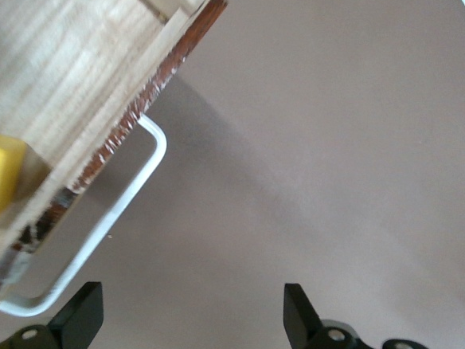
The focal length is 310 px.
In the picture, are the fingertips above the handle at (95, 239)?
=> No
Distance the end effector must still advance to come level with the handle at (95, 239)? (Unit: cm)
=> 6 centimeters
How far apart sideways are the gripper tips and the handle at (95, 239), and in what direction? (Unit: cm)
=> Left 7 centimeters
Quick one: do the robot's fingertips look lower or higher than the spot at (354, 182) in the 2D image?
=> Lower
